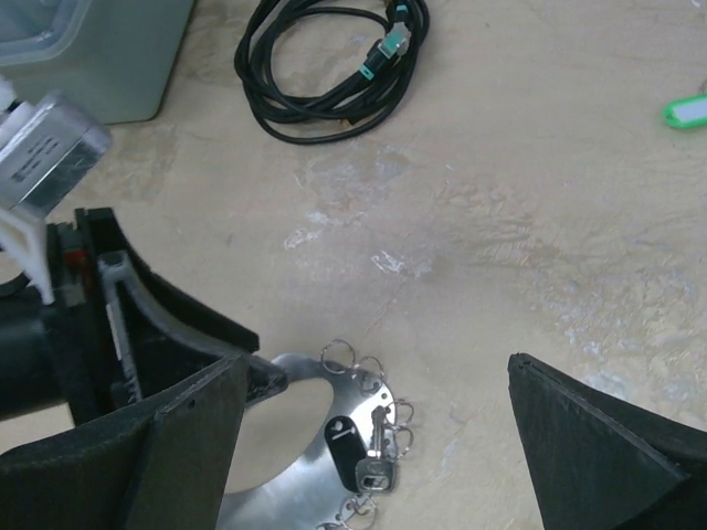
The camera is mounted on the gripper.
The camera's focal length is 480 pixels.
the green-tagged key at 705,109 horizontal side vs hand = right
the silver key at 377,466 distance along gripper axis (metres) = 0.03
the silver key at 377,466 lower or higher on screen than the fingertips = lower
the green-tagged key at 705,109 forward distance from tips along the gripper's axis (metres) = 0.20
